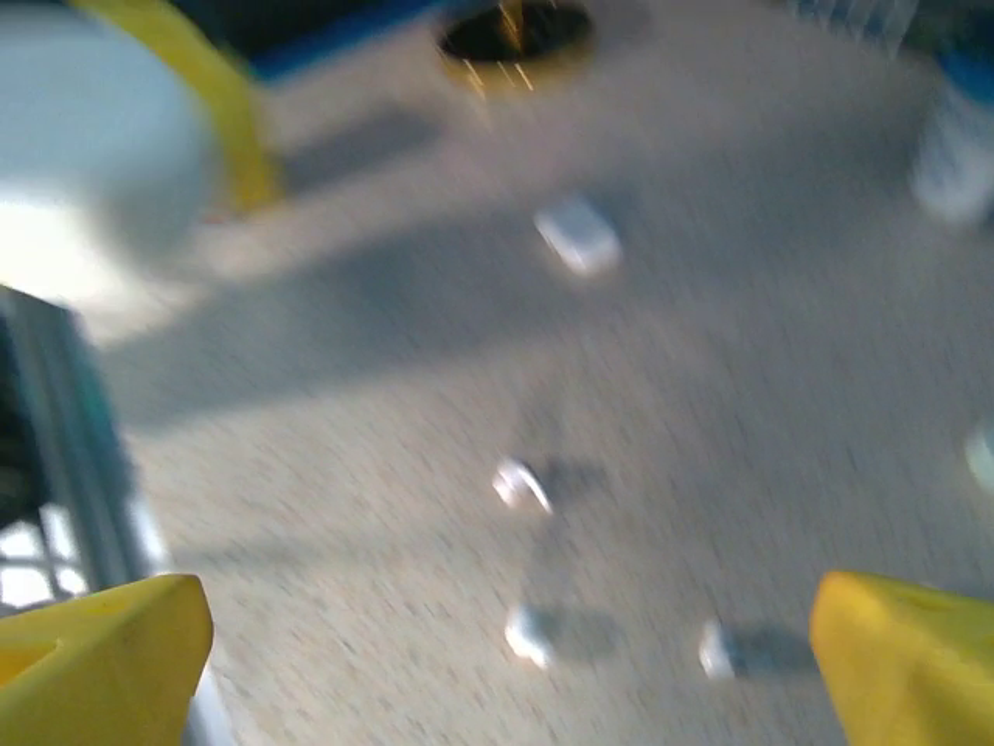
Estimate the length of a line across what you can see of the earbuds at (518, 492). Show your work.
True span ≈ 2.5 cm
Endpoints: (503, 503), (538, 478)
Apparent span = √((538 − 503)² + (503 − 478)²) = 43 px
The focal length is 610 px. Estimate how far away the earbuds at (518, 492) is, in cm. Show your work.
Depth = focal length × true span / apparent span = 610 × 2.5 / 43 = 35.5 cm
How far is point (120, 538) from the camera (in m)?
0.355
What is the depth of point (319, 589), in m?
0.325
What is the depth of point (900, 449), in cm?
33.2
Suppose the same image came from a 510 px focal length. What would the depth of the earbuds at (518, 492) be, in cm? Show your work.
Depth = focal length × true span / apparent span = 510 × 2.5 / 43 = 29.7 cm
